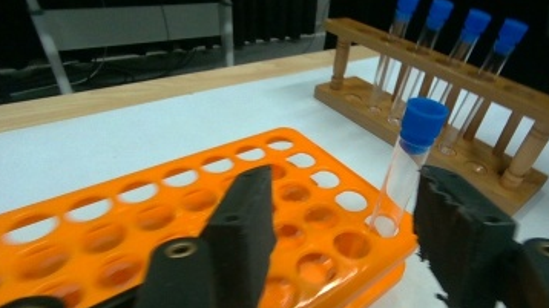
[request] So to get the orange rack near (x=74, y=244) to the wooden tube rack near (x=505, y=176), are we moving it closer to the camera or farther from the camera?
[reply] farther
[request] To get the blue-capped tube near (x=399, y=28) to the orange rack near (x=74, y=244), which way does it have to go in the frame: down or up?
[reply] down
[request] Right or left? Which way must the blue-capped tube be moved for it to appear horizontally centred in the photo?
[reply] left
[request] Toward the orange rack near (x=74, y=244), how far does the blue cap near (x=425, y=114) need to go in each camera direction: left/right, up/down, forward/back? I need it in cm.
[reply] left: 14.4, down: 5.2, forward: 1.7
[request] With the blue-capped tube as reference, answer right or left: where is the wooden tube rack near (x=505, y=176) in the image?
[reply] right
[request] Quick one: is the blue-capped tube farther from the lens than the blue cap near (x=425, y=114), or closer?
[reply] farther
[request] Against the wooden tube rack near (x=505, y=176), is the blue-capped tube down or up in the picture?
[reply] up
